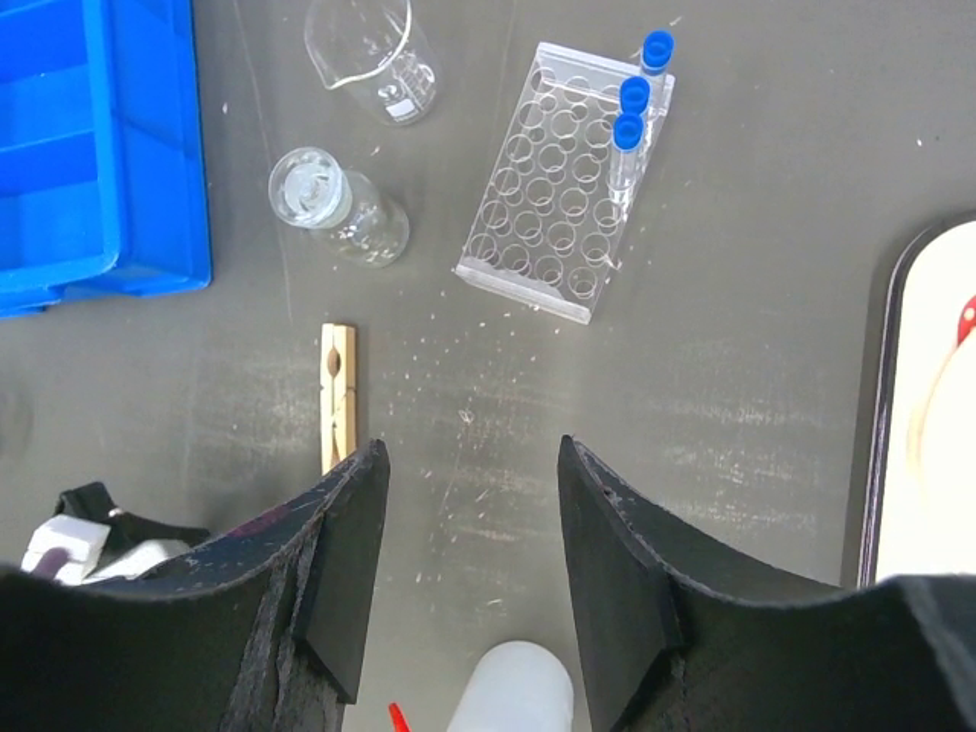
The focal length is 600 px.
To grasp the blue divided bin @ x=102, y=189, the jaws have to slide left.
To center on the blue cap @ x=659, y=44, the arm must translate right.
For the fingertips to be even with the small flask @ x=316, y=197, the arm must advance 16.5 centimetres.
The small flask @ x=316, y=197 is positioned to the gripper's left.
